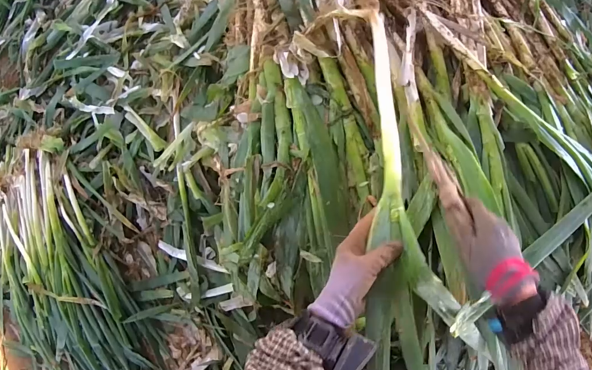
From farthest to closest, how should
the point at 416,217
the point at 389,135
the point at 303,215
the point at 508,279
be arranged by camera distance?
the point at 303,215 > the point at 416,217 > the point at 389,135 > the point at 508,279

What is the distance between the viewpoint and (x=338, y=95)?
2.005ft

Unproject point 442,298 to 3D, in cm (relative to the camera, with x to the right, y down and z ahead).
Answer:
(19.2, 14.9, 42.5)

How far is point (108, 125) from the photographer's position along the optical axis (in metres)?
1.058

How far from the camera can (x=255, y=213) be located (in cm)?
66.2

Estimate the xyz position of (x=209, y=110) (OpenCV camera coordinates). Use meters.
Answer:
(-0.230, -0.198, 0.903)

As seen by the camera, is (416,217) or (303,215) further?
(303,215)

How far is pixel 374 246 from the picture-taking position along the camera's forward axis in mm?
440

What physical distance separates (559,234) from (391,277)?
346mm

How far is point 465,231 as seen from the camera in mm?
397

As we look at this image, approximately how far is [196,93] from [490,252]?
0.890 meters

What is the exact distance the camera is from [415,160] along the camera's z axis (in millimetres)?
571

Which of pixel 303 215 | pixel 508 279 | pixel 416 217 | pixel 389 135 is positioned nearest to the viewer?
pixel 508 279

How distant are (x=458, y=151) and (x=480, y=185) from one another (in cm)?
6.7

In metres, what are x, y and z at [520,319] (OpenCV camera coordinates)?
(0.252, 0.149, 0.322)

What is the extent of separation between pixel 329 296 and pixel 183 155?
768 mm

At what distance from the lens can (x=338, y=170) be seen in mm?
599

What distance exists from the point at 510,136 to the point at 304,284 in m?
0.483

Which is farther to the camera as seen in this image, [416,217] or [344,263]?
[416,217]

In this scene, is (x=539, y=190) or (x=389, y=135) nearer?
(x=389, y=135)

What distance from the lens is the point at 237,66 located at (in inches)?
30.63

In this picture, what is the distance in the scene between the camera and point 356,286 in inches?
15.81

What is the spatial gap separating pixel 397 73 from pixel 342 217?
0.908 ft
